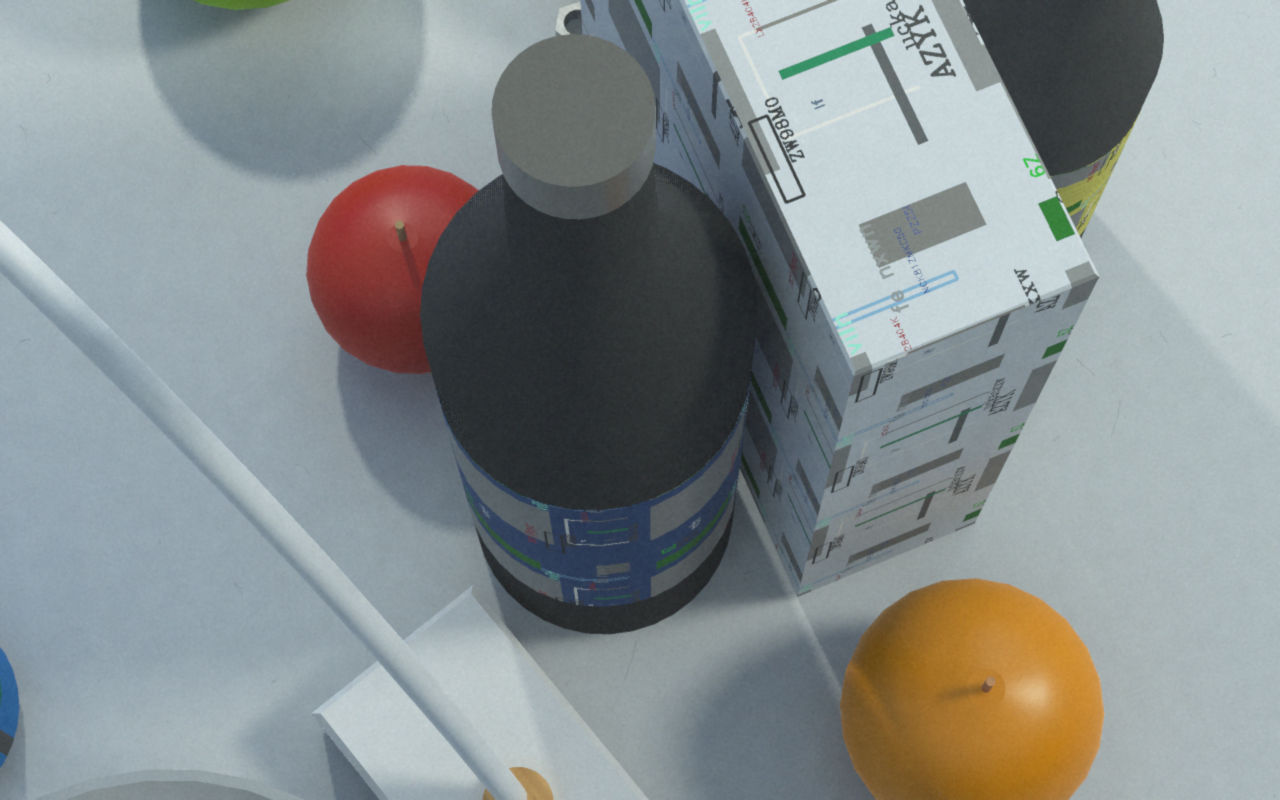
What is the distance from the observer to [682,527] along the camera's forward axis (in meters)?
0.652

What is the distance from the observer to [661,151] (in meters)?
0.672

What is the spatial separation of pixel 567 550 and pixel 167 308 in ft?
0.626

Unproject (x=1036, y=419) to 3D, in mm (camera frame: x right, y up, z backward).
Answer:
(118, -6, -768)

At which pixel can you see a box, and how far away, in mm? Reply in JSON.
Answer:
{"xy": [867, 254], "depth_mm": 547}

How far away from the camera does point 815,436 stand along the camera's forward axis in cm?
61.4

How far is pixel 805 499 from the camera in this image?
0.667 m

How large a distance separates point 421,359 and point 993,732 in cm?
19.3

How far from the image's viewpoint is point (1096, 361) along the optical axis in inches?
30.44

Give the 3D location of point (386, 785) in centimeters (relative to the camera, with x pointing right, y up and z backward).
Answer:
(-7.0, -10.6, -71.4)

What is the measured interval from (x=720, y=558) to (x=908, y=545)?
0.054 meters

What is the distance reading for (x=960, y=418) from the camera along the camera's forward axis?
61.9 centimetres

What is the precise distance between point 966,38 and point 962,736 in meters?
0.204

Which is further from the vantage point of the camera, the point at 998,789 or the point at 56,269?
the point at 56,269

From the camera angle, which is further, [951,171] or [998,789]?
[998,789]

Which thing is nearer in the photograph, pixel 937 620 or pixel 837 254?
pixel 837 254

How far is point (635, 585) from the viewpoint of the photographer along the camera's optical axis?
27.24 inches

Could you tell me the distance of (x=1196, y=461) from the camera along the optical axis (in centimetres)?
76.4
